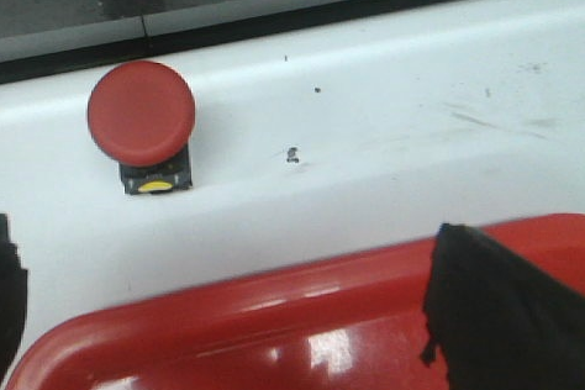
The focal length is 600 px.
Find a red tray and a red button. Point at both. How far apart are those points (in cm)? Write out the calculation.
Red tray: pixel (296, 356), depth ≈ 25.6 cm
Red button: pixel (140, 109), depth ≈ 21.6 cm
Difference in the image plane ≈ 11.9 cm
Depth difference = 25.6 − 21.6 = 4.0 cm
Total distance = √(difference in the image plane² + depth difference²) = √(11.9² + 4.0²) = 12.6 cm
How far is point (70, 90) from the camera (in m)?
0.297
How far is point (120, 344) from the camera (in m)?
0.230
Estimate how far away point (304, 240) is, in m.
0.270
